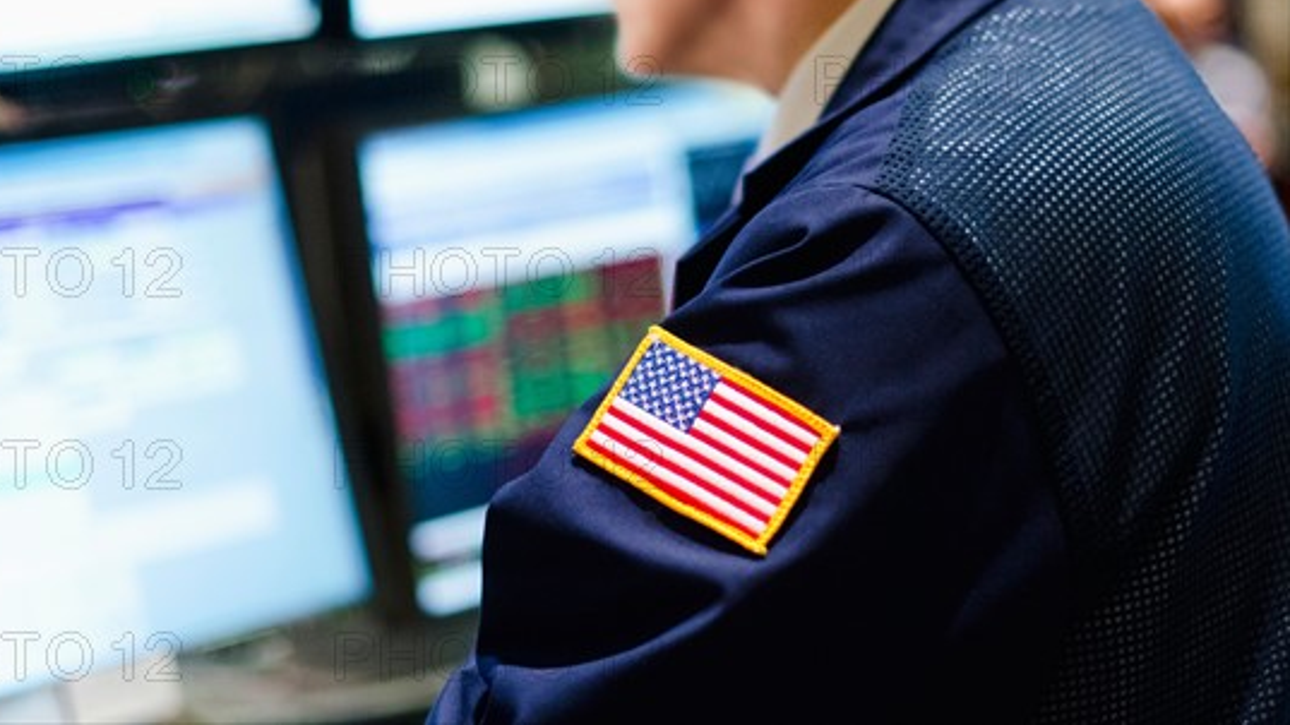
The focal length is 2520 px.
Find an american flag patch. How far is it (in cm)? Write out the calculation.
Location: (707, 440)
Endpoints: (611, 394), (803, 486)
Span in the image = √((803 − 611)² + (486 − 394)²) = 213 px
Physical span ≈ 7.9 cm
Distance from the camera = focal length × physical span ÷ span in the image = 2520 × 7.9 ÷ 213 = 93.5 cm
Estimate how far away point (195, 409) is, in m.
1.245
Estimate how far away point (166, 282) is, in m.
1.235
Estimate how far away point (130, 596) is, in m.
1.218
